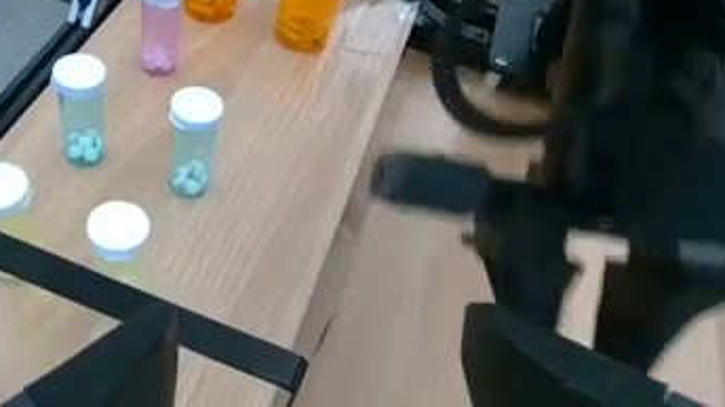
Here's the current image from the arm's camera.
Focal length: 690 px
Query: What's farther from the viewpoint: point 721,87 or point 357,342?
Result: point 357,342
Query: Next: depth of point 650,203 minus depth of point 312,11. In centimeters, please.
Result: -22.3
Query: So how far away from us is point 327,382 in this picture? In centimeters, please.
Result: 37.8
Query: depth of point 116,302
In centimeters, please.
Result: 18.0
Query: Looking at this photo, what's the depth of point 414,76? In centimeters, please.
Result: 56.7
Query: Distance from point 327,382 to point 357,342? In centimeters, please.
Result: 3.2
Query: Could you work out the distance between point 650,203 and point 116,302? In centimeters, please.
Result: 17.0
